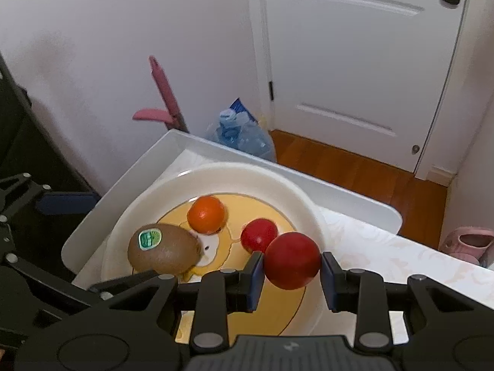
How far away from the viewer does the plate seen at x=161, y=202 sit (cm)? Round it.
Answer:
26
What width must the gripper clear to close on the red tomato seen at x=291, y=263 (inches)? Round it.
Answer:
1
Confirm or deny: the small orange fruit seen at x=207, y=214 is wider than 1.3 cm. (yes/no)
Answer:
yes
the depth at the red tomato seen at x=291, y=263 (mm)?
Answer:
131
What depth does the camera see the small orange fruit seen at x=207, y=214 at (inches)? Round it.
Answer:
9
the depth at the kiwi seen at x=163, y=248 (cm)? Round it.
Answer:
21
